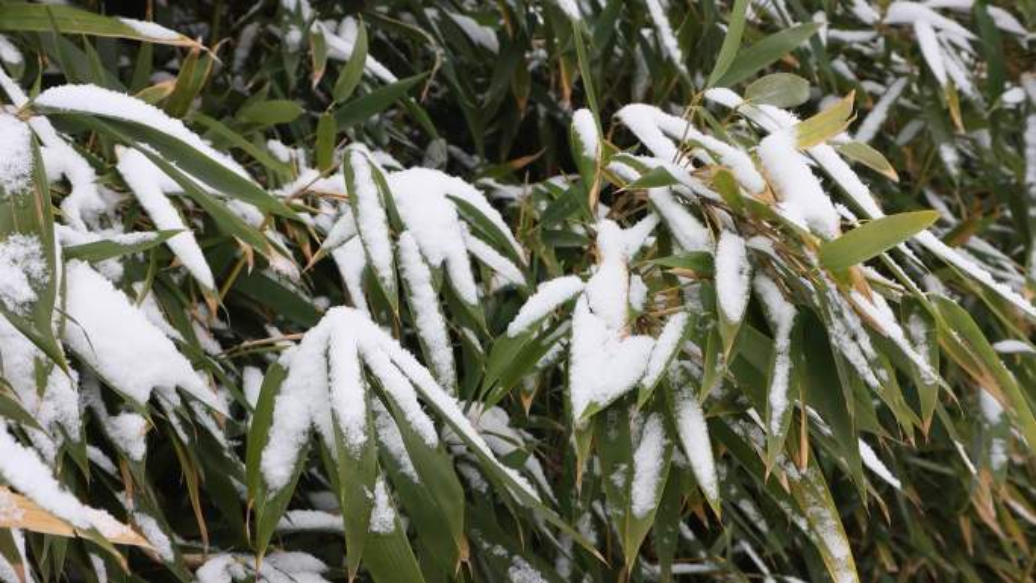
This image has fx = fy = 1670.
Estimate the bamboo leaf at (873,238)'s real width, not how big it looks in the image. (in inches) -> 0.8
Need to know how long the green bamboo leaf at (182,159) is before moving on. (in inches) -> 7.7
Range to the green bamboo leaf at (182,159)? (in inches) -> 46.4
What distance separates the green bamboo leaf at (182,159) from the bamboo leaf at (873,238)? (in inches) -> 18.9
